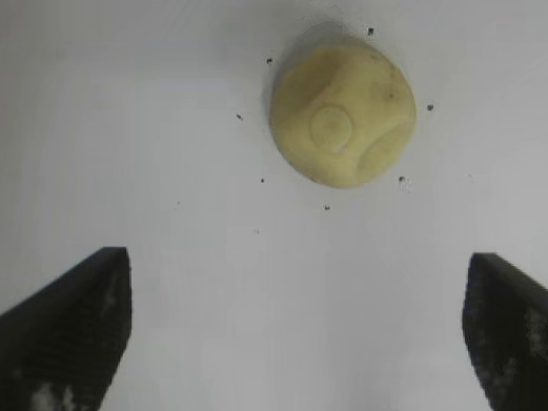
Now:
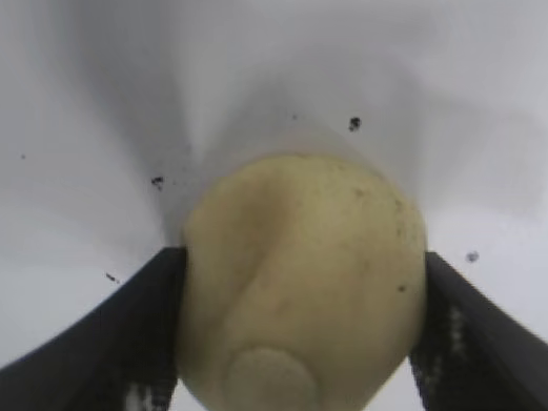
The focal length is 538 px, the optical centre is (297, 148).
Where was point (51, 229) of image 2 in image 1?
[210, 90]
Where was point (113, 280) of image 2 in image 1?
[239, 118]
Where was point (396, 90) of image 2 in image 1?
[388, 18]
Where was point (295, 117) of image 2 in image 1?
[338, 31]
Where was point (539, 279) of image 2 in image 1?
[462, 123]
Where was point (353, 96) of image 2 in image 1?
[367, 20]
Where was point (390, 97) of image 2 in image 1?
[385, 21]
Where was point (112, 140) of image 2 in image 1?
[247, 41]
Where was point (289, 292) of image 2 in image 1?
[335, 95]
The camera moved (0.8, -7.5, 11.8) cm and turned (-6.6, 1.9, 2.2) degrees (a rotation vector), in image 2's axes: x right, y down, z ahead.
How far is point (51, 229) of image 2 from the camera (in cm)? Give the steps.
Match in image 1: (210, 90)
Lens distortion: small
Without the rotation = (210, 90) rotated by (6.6, -1.9, -2.2) degrees = (186, 30)
Parallax in y = 30 − 229 = -199 px
Pixels from centre = 30 − 148 = -118 px
Depth = (focal length × move down − pixels from centre × move ahead) ÷ parallax = (538 × (-7.5) − (-118) × 11.8) ÷ (-199) = (-4035 − (-1392.4)) ÷ (-199) = -2642.6 ÷ (-199) = 13.3 cm
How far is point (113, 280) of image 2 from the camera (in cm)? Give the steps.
Match in image 1: (239, 118)
Lens distortion: small
Without the rotation = (239, 118) rotated by (6.6, -1.9, -2.2) degrees = (218, 58)
Parallax in y = 58 − 280 = -222 px
Pixels from centre = 58 − 148 = -90 px
Depth = (focal length × move down − pixels from centre × move ahead) ÷ parallax = (538 × (-7.5) − (-90) × 11.8) ÷ (-222) = (-4035 − (-1062)) ÷ (-222) = -2973 ÷ (-222) = 13.4 cm
